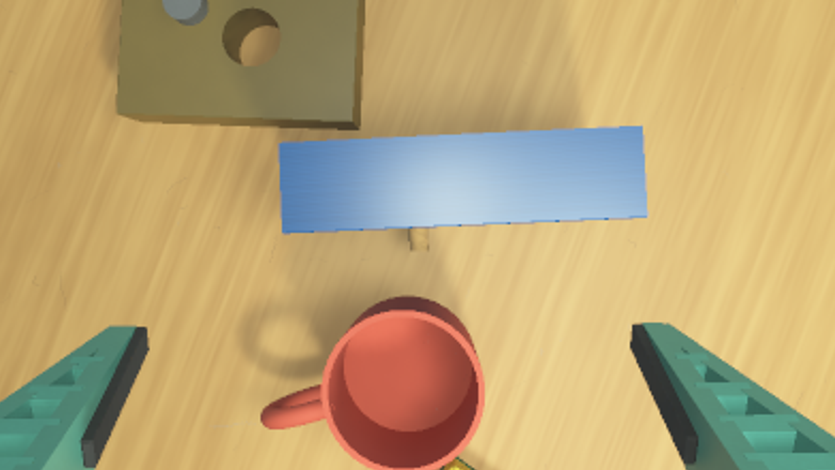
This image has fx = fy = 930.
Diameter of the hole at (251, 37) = 30 millimetres
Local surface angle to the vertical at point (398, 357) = 90 degrees
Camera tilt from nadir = 1 degree
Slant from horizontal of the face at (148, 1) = 0 degrees
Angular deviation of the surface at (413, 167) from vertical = 90 degrees
